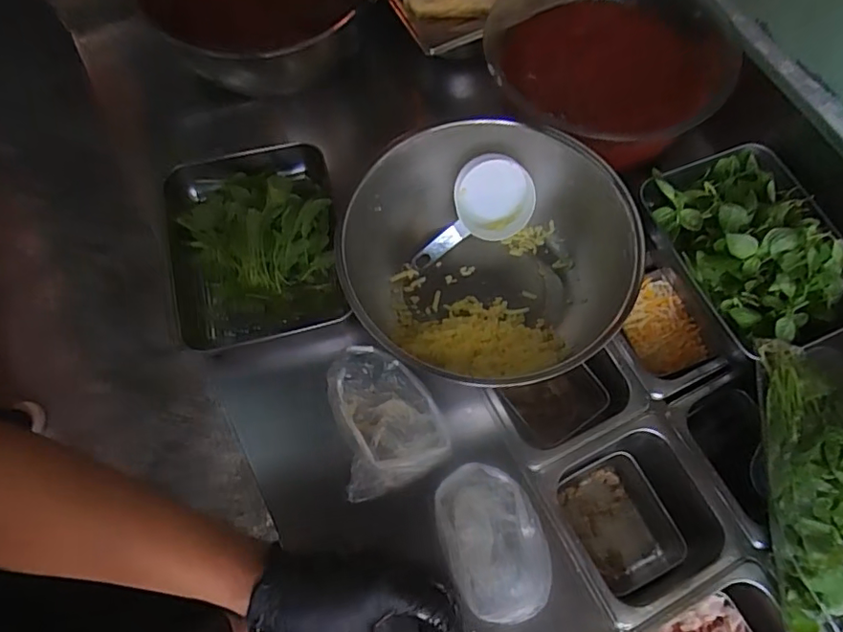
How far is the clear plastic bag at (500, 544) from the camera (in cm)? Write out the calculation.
Edges: (467, 463), (520, 624)
Physical size ≈ 16.9 cm
Size in pixels = √((520 − 467)² + (624 − 463)²) = 169 px
Focal length ≈ 560 px
Depth = focal length × physical size / size in pixels = 560 × 16.9 / 169 = 56.0 cm
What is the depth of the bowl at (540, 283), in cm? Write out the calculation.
Edges: (337, 254), (645, 252)
Physical size ≈ 34.0 cm
Size in pixels = √((645 − 337)² + (254 − 252)²) = 308 px
Depth = focal length × physical size / size in pixels = 560 × 34.0 / 308 = 61.8 cm
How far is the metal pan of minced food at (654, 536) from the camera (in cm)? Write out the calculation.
Edges: (590, 438), (686, 596)
Physical size ≈ 21.2 cm
Size in pixels = √((686 − 590)² + (596 − 438)²) = 185 px
Depth = focal length × physical size / size in pixels = 560 × 21.2 / 185 = 64.2 cm
